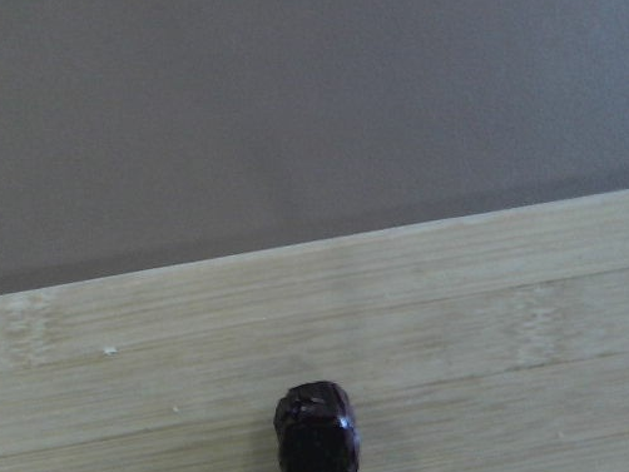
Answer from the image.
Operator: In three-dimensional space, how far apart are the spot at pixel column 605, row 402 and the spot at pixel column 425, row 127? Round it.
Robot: 9 centimetres
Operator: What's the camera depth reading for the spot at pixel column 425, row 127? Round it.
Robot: 17 centimetres
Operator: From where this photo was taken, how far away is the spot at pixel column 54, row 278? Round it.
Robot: 17 centimetres
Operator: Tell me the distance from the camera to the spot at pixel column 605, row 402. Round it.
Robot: 16 centimetres
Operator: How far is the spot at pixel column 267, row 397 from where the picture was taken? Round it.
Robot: 15 centimetres
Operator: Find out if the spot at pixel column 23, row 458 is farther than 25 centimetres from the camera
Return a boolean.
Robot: False
